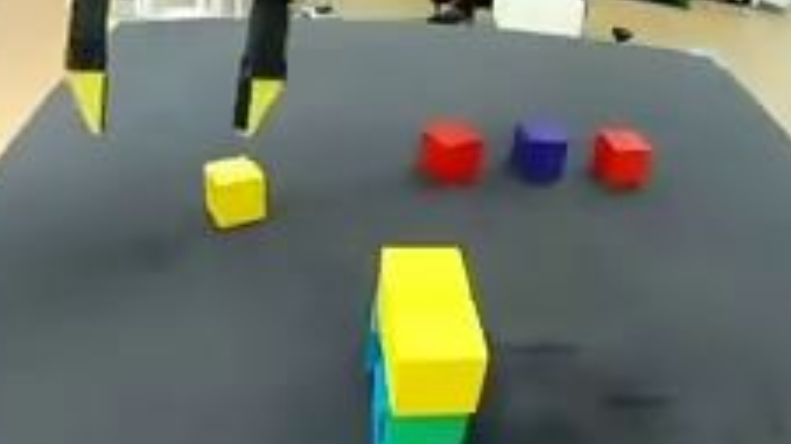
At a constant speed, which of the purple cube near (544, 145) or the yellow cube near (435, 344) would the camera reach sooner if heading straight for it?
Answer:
the yellow cube
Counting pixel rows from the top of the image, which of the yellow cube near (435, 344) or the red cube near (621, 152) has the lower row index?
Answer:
the red cube
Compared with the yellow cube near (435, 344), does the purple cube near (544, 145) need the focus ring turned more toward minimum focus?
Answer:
no
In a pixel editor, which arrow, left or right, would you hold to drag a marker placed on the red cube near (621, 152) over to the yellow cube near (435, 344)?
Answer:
left
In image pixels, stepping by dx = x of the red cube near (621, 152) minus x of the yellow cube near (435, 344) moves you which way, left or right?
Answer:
right
